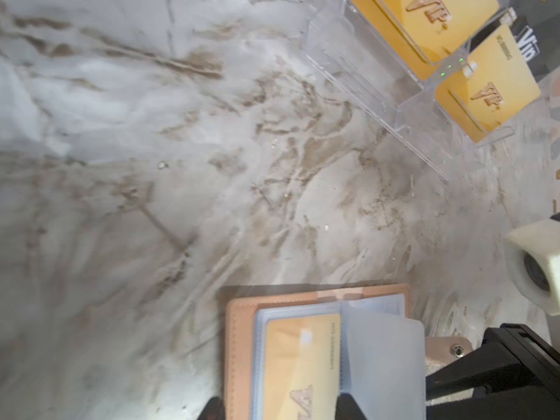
fingers to the gold credit card near <426, 0> how far
=> About 222 mm
